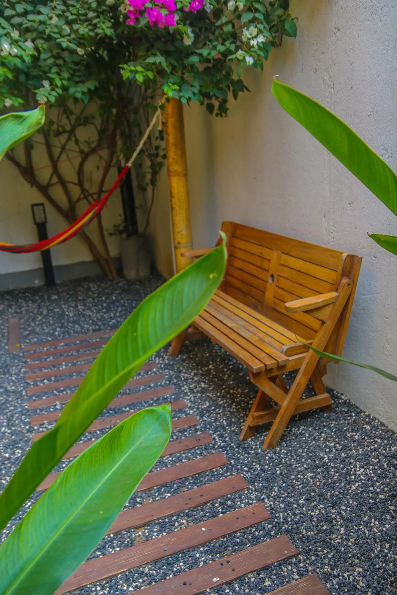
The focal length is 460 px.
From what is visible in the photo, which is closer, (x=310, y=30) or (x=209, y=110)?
(x=310, y=30)

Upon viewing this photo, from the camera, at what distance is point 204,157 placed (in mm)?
3855

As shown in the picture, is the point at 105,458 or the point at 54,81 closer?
the point at 105,458

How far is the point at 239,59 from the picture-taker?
7.97 feet

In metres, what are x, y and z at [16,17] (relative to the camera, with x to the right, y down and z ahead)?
(-1.05, -1.61, 2.66)

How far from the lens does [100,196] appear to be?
4.96m

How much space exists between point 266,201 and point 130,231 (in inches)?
101

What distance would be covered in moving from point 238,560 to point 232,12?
116 inches

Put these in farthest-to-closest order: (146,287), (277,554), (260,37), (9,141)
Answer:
(146,287) > (260,37) > (277,554) > (9,141)

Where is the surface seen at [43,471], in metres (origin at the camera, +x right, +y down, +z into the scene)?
(-0.22, 0.25, 0.66)

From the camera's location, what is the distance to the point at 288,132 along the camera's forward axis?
2.66 metres

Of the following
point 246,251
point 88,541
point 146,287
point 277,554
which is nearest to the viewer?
point 88,541

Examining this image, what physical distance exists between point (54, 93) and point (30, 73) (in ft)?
0.83

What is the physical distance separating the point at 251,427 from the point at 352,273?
880mm

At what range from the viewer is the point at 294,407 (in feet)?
7.23

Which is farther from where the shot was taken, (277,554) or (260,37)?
(260,37)

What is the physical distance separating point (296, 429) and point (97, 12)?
252 centimetres

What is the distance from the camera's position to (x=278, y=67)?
2.67 meters

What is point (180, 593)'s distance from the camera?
1.49m

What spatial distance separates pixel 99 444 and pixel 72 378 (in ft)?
7.62

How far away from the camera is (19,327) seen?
3.94 meters

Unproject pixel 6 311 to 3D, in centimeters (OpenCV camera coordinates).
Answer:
(-181, 13, 434)

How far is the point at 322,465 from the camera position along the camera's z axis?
80.0 inches
